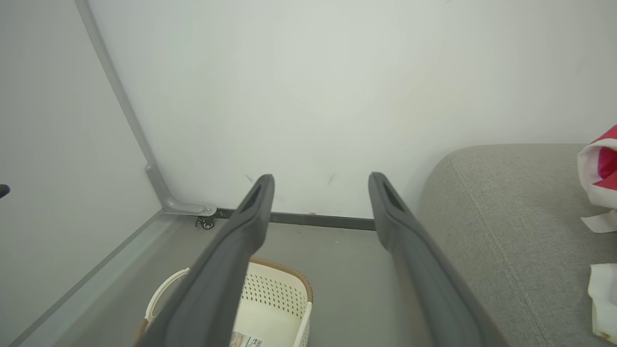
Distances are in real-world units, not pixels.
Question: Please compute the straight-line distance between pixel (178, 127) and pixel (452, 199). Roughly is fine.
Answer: 69cm

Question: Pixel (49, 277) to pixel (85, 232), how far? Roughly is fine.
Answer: 11cm

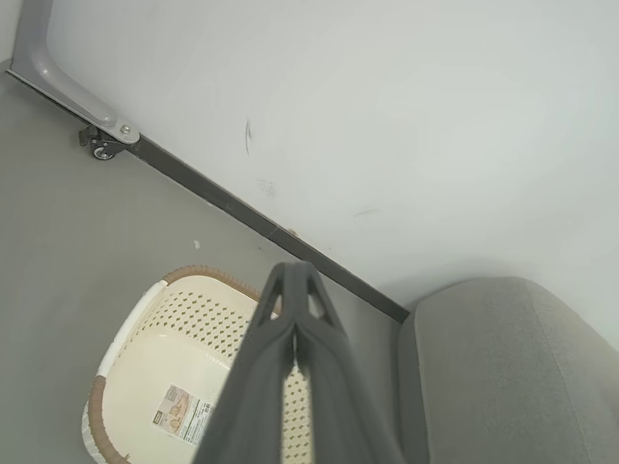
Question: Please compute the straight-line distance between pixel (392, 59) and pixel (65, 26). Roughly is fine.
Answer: 44cm

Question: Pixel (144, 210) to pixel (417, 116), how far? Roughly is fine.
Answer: 43cm

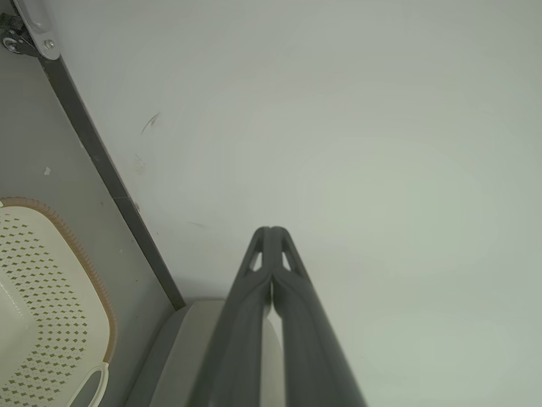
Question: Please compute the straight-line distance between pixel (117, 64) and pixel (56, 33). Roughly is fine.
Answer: 10cm

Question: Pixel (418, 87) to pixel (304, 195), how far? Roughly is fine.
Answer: 28cm

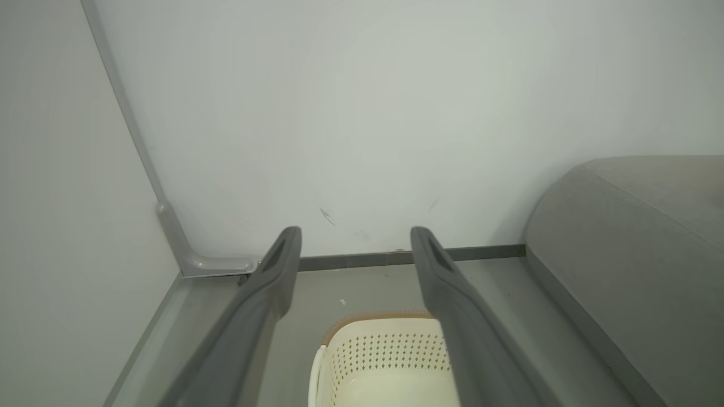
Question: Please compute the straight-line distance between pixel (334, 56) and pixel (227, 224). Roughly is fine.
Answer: 40cm

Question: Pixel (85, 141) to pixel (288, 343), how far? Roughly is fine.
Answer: 46cm

